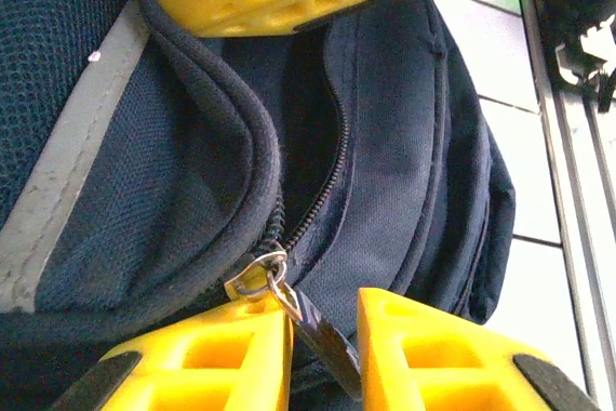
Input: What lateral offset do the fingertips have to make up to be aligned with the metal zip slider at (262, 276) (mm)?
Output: Looks like 13 millimeters to the left.
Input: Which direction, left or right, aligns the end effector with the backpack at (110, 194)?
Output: Should be left.
